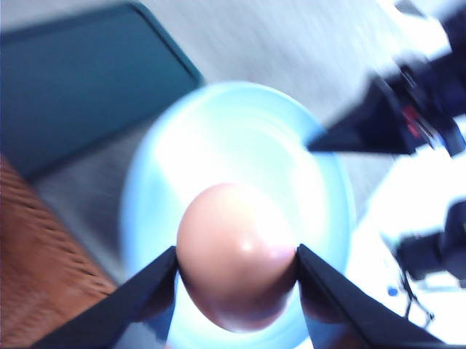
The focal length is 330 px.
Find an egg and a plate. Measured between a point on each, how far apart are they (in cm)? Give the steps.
Egg: pixel (237, 243), depth ≈ 10.2 cm
Plate: pixel (242, 132), depth ≈ 27.3 cm
Difference across the image ≈ 5.6 cm
Depth difference = 27.3 - 10.2 = 17.1 cm
Straight-line distance = √(difference across the image² + depth difference²) = √(5.6² + 17.1²) = 18.0 cm
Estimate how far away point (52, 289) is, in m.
0.259
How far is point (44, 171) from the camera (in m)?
0.314
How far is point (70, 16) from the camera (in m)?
0.390
